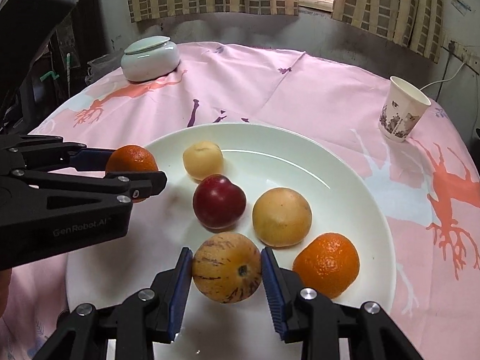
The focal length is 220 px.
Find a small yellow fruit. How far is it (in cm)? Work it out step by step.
Position in the image: (202, 159)
Endpoints: (184, 166), (222, 153)
Size in the image = sqrt((222 - 184)**2 + (166 - 153)**2) = 40 px
True size ~ 3.6 cm
Distance from the camera = focal length * true size / size in the image = 220 * 3.6 / 40 = 19.8 cm
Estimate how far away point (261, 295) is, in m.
0.144
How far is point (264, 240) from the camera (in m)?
0.156
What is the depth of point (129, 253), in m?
0.166
